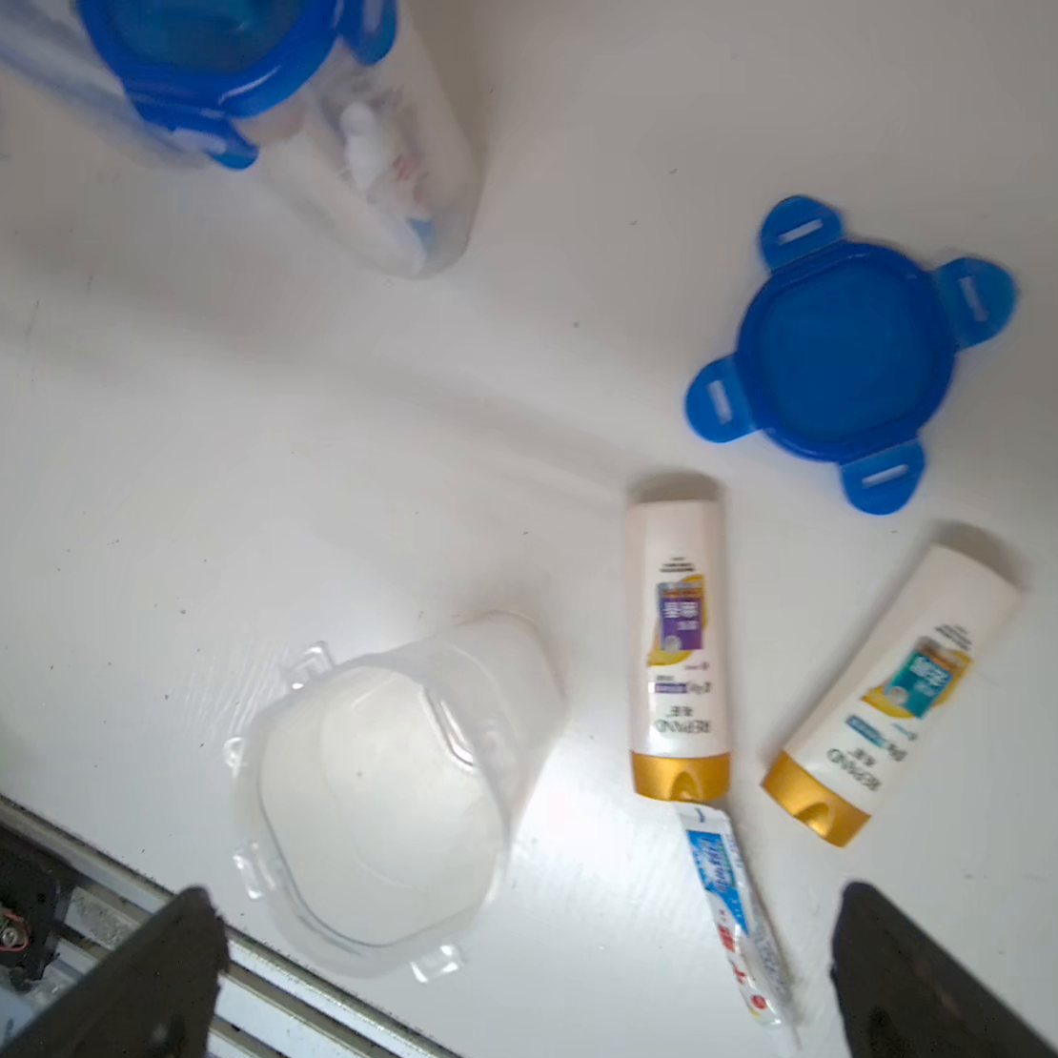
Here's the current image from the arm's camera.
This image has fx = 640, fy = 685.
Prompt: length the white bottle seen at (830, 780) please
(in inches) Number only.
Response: 4.7

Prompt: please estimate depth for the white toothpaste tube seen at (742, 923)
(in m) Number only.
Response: 0.281

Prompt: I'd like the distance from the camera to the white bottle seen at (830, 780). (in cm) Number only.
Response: 26.2

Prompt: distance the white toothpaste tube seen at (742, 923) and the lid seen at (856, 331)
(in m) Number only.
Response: 0.243

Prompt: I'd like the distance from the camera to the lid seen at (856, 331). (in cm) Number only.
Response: 27.1

